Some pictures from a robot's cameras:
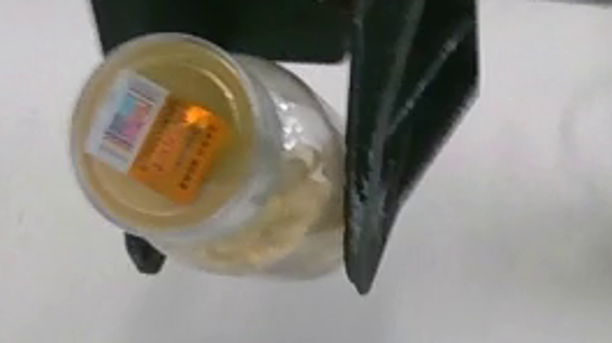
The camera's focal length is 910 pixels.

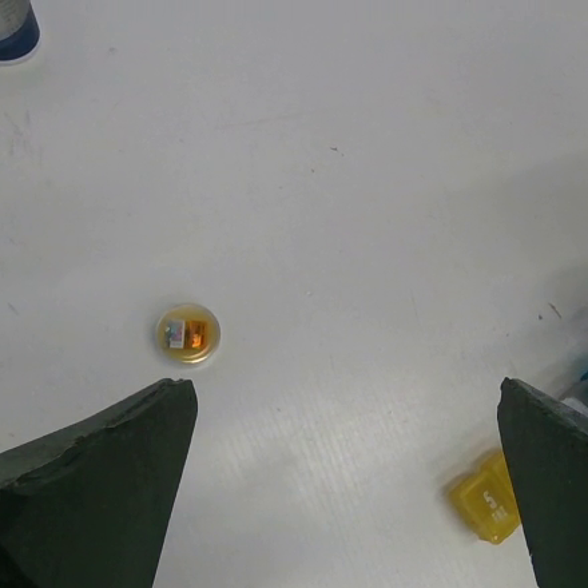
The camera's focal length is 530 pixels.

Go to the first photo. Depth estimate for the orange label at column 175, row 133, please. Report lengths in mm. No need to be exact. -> 170 millimetres.
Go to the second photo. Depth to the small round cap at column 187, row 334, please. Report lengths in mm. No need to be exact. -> 323 millimetres.
